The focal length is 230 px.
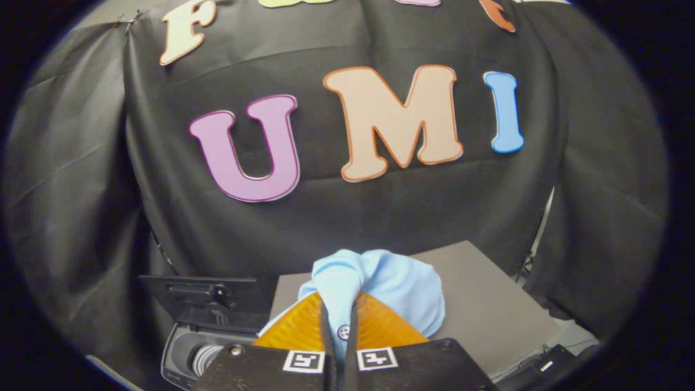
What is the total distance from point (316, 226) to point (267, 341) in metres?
0.540

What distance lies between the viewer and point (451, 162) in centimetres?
58.0

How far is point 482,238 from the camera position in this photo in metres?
0.697

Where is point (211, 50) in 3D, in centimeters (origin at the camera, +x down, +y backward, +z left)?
(-42.8, -38.5, 34.4)

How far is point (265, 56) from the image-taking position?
16.55 inches

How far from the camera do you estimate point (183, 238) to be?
0.577 metres

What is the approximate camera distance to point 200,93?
433 millimetres

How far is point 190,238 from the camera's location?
0.586 m

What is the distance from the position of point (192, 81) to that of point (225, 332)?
0.753 metres

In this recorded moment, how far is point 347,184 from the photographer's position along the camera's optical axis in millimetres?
573

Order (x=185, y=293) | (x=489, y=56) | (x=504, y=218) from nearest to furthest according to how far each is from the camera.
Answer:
(x=185, y=293) → (x=489, y=56) → (x=504, y=218)

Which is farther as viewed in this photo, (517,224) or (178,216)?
(517,224)

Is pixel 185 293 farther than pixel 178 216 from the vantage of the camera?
No

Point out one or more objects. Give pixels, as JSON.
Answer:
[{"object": "washing machine", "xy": [197, 348]}, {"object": "garment", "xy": [378, 282]}]

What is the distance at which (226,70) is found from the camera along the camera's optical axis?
420 mm

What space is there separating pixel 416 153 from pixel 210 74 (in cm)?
58.2

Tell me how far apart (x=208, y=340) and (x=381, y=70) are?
931 mm

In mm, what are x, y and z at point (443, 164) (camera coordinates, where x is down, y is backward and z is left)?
(-97, -580, -263)
